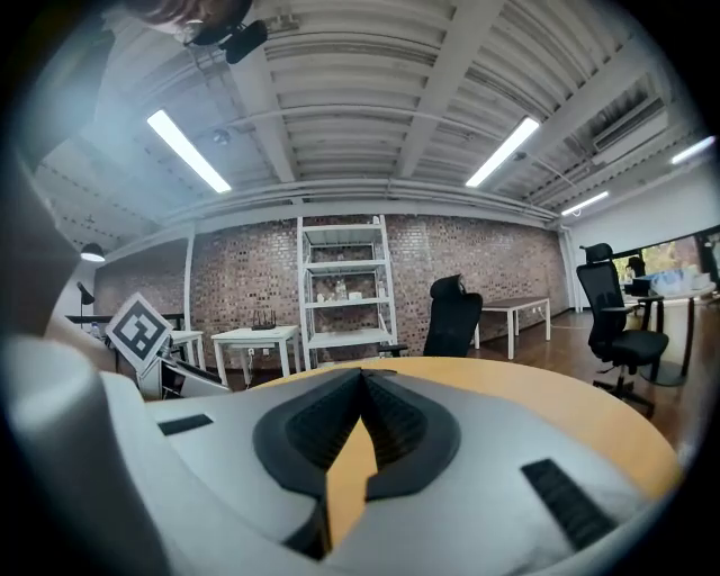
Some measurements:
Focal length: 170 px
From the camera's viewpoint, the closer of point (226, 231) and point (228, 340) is point (228, 340).
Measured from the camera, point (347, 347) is 7 feet away.
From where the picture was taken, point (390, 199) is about 8 feet away.
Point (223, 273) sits 7 feet from the camera.
